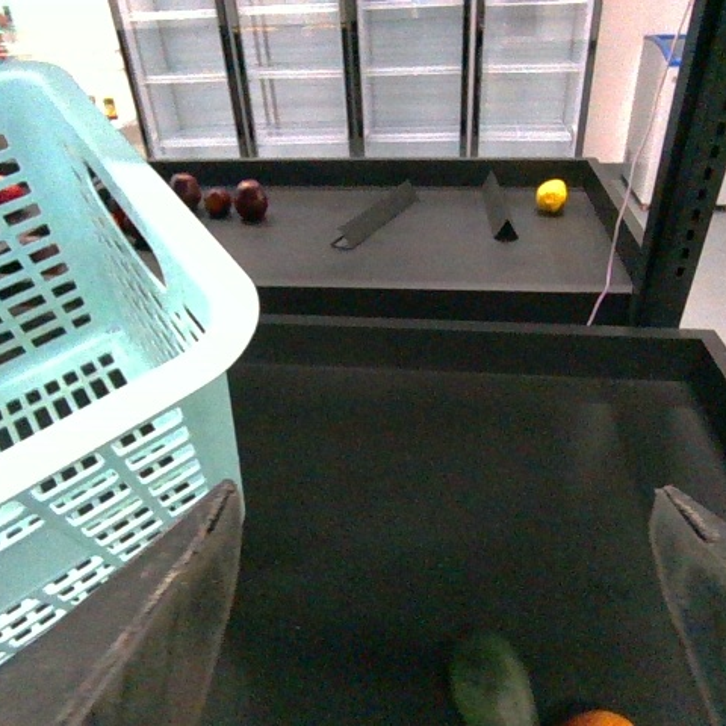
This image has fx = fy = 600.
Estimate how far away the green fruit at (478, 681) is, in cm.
45.0
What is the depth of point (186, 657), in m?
0.079
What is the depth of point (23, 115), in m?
0.346
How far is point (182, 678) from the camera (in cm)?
7.8
